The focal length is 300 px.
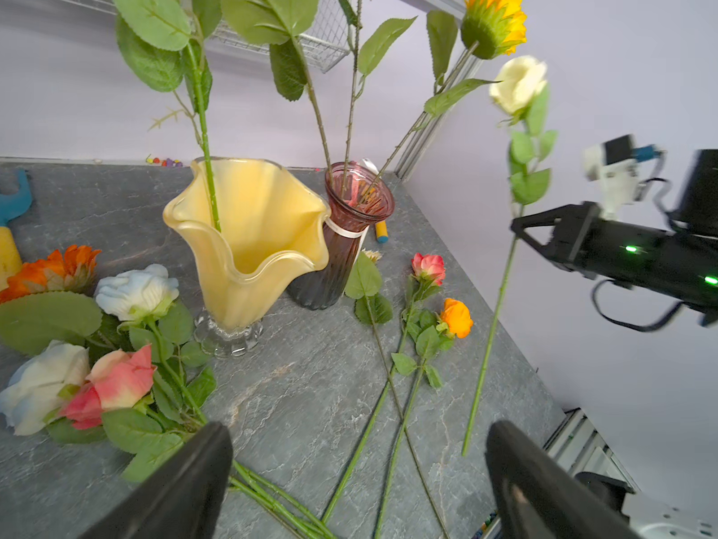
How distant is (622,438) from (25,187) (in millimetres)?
1068

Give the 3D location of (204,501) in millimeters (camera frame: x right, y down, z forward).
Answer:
(-41, 58, 81)

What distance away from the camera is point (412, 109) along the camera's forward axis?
78.5cm

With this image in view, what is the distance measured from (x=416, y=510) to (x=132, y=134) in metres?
0.709

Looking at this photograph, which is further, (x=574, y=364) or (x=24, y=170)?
(x=574, y=364)

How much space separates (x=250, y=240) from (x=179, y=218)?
0.114 meters

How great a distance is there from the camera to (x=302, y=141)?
697 millimetres

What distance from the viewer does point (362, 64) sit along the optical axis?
1.150 feet

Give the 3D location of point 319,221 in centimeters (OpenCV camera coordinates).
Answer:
(-3.9, -4.4, 29.4)

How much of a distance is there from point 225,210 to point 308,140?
1.456 ft

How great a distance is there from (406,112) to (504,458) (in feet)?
2.723

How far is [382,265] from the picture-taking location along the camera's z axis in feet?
2.124

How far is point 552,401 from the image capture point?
2.081ft

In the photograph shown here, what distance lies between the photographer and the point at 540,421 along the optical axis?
59.1 cm

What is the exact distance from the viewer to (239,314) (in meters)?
0.333

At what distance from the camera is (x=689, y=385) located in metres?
0.520

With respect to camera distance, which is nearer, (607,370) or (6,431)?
(6,431)

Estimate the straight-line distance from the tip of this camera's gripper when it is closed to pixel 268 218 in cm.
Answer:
28.5

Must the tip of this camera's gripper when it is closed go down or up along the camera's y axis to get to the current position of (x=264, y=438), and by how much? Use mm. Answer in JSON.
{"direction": "down", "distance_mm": 146}

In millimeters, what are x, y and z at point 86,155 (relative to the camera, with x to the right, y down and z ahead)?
(-465, -182, 503)

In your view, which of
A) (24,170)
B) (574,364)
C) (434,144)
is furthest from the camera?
(434,144)

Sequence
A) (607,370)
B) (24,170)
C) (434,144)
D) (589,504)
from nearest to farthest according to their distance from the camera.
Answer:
(589,504)
(24,170)
(607,370)
(434,144)

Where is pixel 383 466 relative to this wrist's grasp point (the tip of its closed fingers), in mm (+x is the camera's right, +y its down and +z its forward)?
(34, 202, 324)

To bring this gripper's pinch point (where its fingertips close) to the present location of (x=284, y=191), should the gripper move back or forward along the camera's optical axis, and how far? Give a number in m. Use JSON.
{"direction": "forward", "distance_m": 0.227}

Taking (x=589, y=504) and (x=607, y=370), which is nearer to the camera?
(x=589, y=504)

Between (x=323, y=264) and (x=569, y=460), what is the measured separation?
1.994 feet

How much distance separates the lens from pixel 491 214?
28.44 inches
